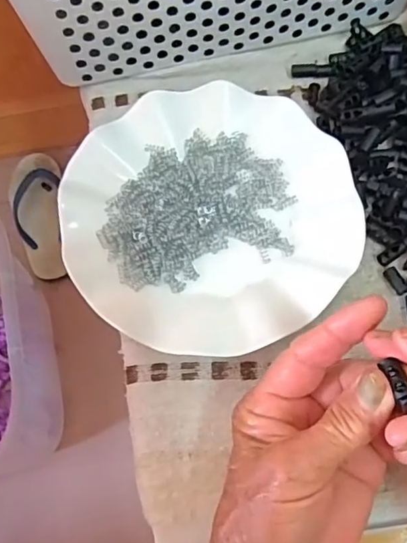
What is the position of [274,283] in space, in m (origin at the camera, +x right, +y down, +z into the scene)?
(0.045, 0.007, 0.324)

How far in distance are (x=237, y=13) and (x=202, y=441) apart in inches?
10.96

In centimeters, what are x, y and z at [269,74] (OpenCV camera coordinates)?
(5.0, -14.7, 38.9)

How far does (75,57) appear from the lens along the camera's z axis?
14.28 inches

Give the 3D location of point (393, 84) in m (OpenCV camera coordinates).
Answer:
(0.129, -0.127, 0.349)

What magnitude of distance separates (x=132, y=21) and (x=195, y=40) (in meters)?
0.049

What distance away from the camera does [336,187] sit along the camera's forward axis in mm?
336

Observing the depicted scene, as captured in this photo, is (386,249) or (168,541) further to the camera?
(386,249)

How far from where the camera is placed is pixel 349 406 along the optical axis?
0.737 feet

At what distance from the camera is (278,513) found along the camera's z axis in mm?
216

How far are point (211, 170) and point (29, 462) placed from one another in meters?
0.573

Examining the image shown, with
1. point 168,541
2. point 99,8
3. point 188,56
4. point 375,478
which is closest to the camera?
point 375,478

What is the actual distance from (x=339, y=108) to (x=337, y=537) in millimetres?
268

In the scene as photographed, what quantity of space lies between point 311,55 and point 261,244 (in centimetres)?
16.1

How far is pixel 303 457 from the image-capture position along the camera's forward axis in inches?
8.59

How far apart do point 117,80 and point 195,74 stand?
2.26 inches

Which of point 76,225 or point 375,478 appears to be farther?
point 76,225

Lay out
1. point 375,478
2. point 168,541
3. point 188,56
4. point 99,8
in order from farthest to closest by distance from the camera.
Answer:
point 188,56
point 99,8
point 168,541
point 375,478

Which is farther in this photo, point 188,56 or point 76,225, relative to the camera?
point 188,56

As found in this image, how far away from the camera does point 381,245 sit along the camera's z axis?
338 mm

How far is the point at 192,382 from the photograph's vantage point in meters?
0.314

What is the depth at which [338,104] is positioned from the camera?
359 mm

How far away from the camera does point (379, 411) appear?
0.716 ft
